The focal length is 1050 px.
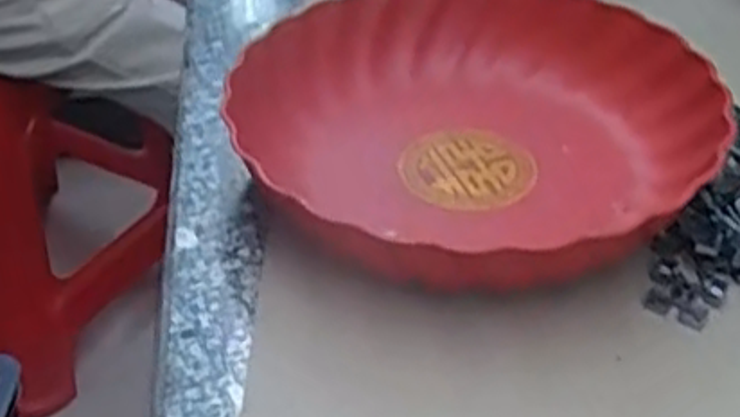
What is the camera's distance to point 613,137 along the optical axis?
57.0 centimetres

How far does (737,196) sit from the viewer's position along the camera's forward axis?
53.3 cm

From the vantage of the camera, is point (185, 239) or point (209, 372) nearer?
point (209, 372)

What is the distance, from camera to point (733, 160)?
0.567 m

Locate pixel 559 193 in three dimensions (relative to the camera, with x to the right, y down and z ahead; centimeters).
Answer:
(9.6, -0.8, 53.6)

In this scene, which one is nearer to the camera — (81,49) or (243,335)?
(243,335)

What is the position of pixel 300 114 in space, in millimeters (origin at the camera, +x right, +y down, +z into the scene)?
(-37, -50, 559)

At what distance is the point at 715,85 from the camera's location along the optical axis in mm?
542

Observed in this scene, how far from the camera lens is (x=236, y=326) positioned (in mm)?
463

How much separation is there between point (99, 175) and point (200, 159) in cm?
157.9

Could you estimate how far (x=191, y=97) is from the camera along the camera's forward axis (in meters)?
0.618

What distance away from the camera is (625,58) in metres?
0.595

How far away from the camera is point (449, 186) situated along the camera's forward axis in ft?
1.778

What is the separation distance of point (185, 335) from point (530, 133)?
0.234 metres

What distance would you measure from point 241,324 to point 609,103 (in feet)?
0.846

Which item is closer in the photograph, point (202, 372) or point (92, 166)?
point (202, 372)

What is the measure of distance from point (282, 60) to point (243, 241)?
0.113 meters

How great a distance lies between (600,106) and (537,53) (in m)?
0.063

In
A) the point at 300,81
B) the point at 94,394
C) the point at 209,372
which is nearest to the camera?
the point at 209,372

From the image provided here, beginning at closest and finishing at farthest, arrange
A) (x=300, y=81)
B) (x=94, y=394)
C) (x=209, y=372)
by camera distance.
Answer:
1. (x=209, y=372)
2. (x=300, y=81)
3. (x=94, y=394)

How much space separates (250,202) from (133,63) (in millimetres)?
740

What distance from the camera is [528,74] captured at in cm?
63.6

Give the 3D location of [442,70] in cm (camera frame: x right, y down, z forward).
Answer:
(4.3, -8.2, 62.6)
